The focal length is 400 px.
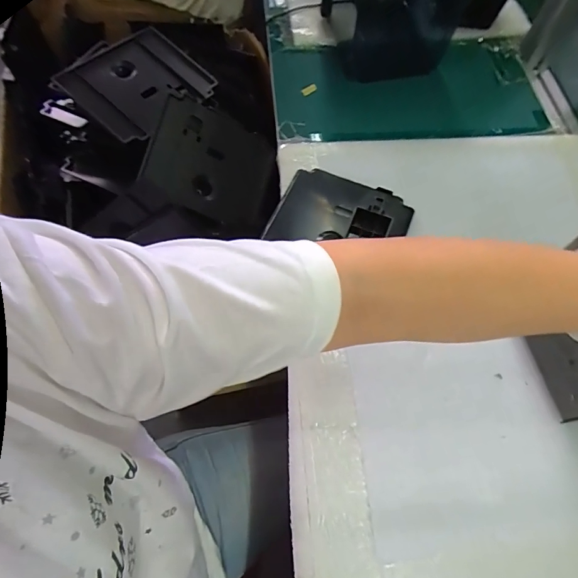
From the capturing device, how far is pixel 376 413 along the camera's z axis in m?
0.389

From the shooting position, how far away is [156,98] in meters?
0.509

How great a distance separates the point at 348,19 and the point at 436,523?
0.743 meters

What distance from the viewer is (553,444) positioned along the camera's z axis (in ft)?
1.246

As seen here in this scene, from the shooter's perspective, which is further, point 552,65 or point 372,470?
point 552,65

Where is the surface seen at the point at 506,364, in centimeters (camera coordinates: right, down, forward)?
(22.3, 7.7, 40.9)

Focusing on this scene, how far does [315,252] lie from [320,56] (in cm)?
56.8

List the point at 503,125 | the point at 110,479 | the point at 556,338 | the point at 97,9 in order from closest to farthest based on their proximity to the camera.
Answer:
1. the point at 110,479
2. the point at 556,338
3. the point at 503,125
4. the point at 97,9

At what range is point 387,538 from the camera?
343mm

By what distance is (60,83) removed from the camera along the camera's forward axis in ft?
1.595

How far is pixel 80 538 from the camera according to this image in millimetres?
206

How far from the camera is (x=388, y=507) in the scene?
1.162 feet

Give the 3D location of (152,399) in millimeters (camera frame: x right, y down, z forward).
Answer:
(-81, 65, 237)

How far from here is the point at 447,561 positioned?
335mm

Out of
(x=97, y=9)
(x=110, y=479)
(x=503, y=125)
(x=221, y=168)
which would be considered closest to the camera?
(x=110, y=479)

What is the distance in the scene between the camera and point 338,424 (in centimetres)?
38.4

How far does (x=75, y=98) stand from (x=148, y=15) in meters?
0.323

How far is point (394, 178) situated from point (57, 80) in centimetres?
43.1

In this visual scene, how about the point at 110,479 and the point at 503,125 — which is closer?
the point at 110,479

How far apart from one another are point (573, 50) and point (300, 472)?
749 mm

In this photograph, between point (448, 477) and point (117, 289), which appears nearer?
point (117, 289)

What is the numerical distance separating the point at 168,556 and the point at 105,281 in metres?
0.262

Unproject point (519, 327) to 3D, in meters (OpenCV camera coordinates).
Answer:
(0.153, 0.026, 0.265)
